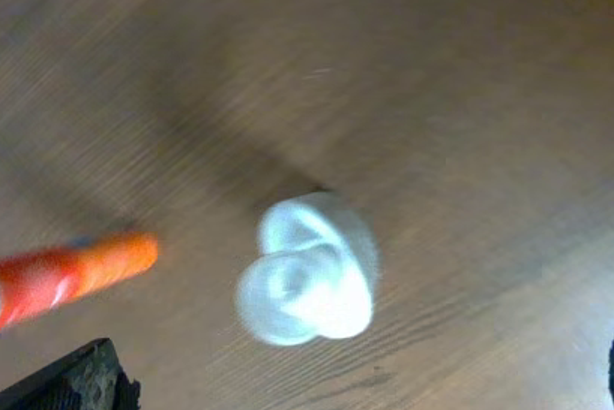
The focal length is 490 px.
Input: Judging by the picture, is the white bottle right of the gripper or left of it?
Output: Left.
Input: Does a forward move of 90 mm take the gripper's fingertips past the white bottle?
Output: Yes.
